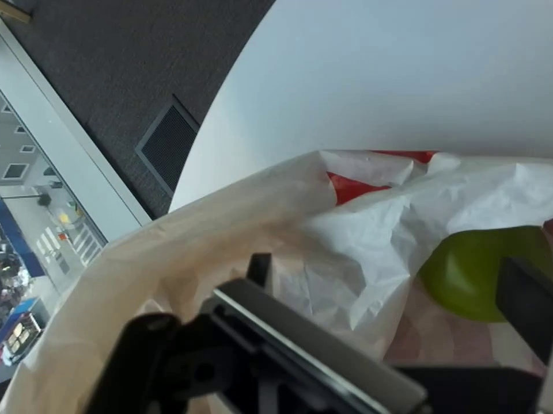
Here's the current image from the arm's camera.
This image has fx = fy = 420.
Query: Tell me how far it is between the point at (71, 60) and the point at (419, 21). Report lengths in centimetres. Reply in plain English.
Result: The vector from the point at (71, 60) to the point at (419, 21) has a length of 151.8 centimetres.
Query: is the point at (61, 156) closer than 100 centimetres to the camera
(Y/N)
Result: N.
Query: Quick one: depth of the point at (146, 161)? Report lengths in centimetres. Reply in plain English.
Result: Measured from the camera, the point at (146, 161) is 141.0 centimetres away.
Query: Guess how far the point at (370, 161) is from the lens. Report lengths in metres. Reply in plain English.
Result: The z-distance from the camera to the point at (370, 161) is 0.219 metres.
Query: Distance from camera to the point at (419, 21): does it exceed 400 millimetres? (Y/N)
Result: N.
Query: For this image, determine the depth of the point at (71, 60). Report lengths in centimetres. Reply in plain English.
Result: The distance between the lens and the point at (71, 60) is 149.6 centimetres.
